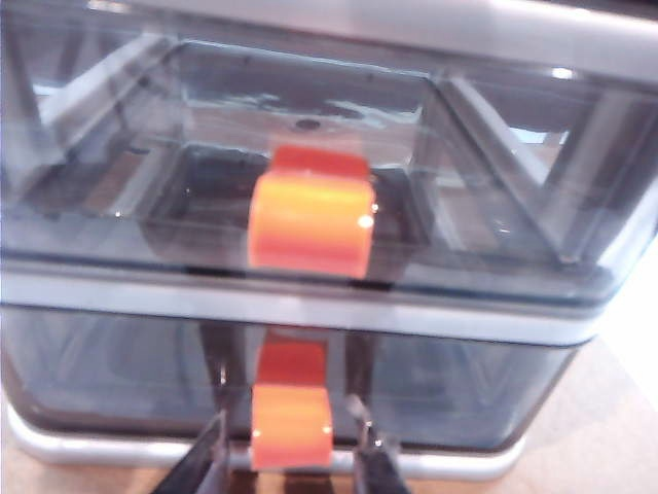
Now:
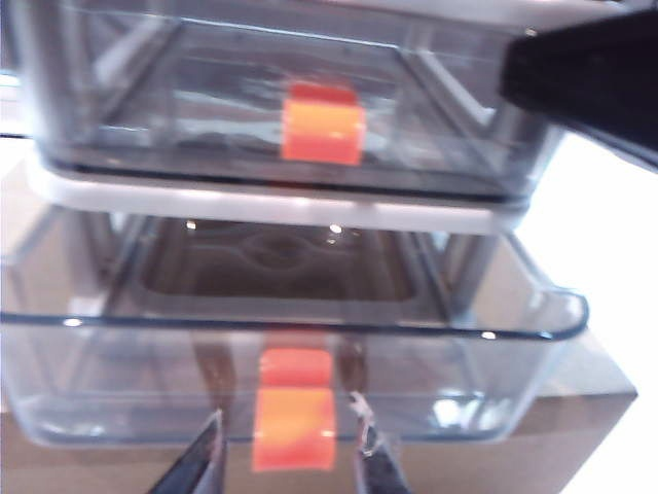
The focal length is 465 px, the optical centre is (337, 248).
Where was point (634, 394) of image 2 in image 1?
out of view
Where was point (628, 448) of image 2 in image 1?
out of view
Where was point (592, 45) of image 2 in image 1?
moved
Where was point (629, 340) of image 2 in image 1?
out of view
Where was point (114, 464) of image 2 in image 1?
out of view
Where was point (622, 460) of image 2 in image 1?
out of view
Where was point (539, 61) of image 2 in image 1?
moved
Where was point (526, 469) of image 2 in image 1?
out of view
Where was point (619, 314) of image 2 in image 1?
out of view
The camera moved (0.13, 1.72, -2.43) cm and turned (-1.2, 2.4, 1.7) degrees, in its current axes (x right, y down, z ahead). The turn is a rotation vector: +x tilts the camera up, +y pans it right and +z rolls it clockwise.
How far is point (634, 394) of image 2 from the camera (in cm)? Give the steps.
In image 1: out of view, so can't triangulate
Depth by eye ~ 16.0 cm
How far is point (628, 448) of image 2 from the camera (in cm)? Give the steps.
In image 1: out of view, so can't triangulate
Depth by eye ~ 25.4 cm
